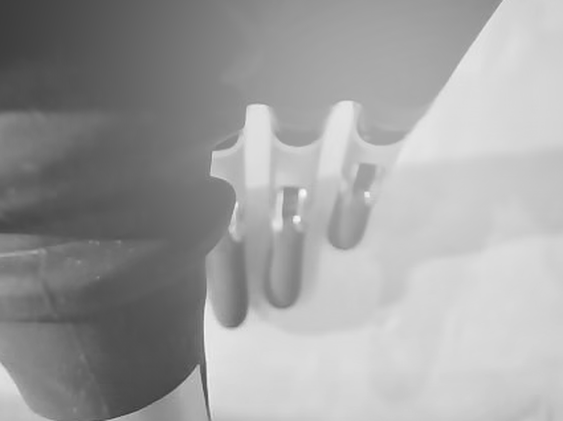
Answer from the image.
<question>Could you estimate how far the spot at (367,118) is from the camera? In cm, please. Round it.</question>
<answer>11 centimetres</answer>
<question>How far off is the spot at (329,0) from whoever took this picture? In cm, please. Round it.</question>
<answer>7 centimetres</answer>
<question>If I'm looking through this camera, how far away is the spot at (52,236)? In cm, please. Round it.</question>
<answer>5 centimetres</answer>
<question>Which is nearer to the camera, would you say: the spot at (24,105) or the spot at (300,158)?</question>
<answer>The spot at (24,105)</answer>
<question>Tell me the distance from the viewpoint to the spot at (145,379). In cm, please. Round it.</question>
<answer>6 centimetres</answer>
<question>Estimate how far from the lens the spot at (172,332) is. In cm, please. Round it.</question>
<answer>6 centimetres</answer>
